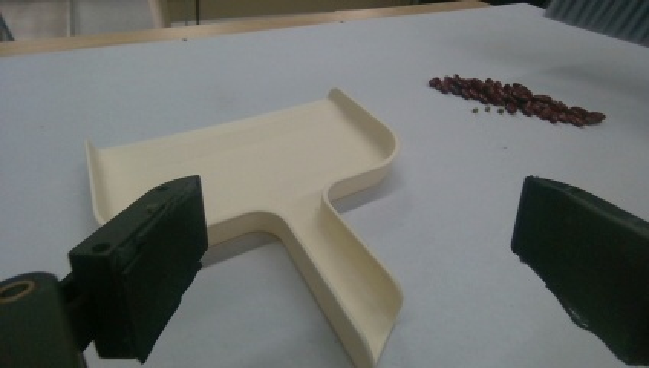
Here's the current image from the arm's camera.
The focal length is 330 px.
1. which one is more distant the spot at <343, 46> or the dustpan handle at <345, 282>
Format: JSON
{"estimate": "spot at <343, 46>"}
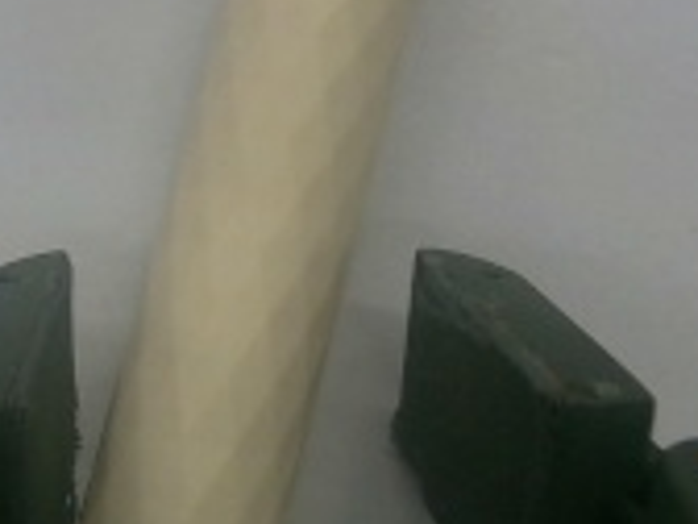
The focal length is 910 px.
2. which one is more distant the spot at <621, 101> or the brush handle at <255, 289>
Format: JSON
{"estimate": "spot at <621, 101>"}
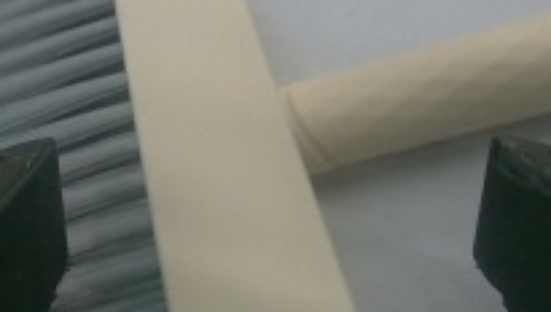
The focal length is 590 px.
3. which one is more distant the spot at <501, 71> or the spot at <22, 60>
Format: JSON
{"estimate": "spot at <22, 60>"}
